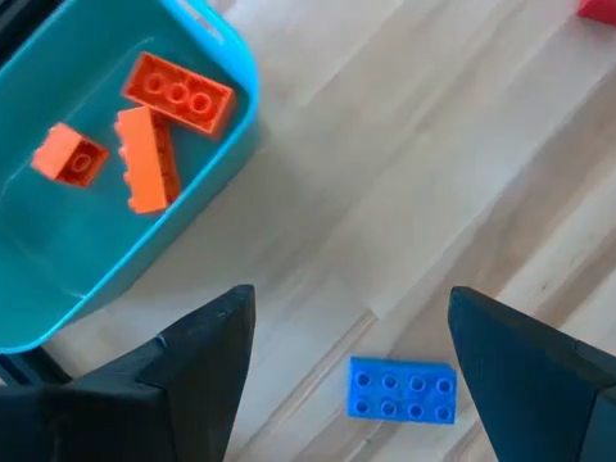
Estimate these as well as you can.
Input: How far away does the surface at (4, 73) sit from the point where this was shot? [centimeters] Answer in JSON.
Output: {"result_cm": 26.1}
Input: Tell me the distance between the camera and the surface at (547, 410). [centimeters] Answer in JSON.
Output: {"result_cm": 6.7}
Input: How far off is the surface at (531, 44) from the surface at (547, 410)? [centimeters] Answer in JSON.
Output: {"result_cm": 28.8}
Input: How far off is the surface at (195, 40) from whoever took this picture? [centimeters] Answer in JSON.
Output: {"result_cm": 28.2}
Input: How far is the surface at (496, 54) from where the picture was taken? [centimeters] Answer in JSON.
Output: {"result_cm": 28.0}
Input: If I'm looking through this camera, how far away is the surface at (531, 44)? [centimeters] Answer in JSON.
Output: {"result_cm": 27.9}
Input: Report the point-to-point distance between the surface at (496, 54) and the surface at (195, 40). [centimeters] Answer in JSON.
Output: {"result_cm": 20.5}
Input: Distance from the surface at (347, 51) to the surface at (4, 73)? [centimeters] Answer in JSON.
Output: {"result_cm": 21.8}
